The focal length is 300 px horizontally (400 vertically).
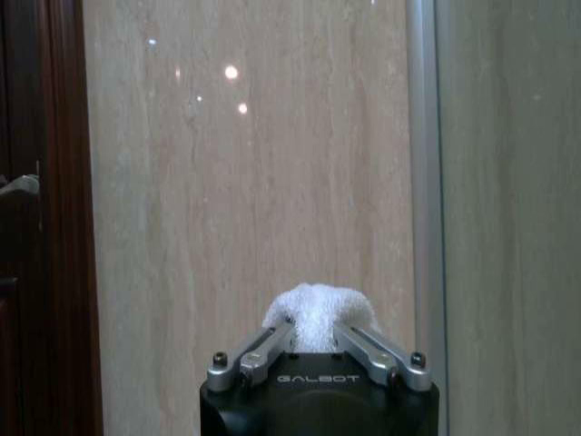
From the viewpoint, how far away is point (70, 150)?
0.42 metres

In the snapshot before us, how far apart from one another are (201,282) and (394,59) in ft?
1.32

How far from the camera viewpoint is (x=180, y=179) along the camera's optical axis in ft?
1.46

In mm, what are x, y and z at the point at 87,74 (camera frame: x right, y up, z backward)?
(-307, 164, -436)

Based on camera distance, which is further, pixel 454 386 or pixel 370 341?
pixel 454 386

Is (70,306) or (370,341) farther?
(70,306)

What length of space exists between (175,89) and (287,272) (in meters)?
0.27

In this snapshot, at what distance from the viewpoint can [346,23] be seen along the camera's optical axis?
46.9cm

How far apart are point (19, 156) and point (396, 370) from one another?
0.66 meters

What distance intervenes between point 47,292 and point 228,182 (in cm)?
28.3

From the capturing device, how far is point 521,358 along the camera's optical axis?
487 millimetres

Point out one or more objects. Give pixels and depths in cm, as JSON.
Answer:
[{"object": "towel", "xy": [316, 314], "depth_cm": 17.4}]

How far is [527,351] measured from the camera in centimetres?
49.1

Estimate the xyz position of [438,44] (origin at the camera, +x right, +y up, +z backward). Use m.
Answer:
(0.220, 0.202, -0.445)

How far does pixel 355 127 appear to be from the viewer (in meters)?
0.47

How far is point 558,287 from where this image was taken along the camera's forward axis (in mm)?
493

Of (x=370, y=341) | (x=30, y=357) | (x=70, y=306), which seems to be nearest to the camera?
(x=370, y=341)

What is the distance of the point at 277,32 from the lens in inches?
18.11
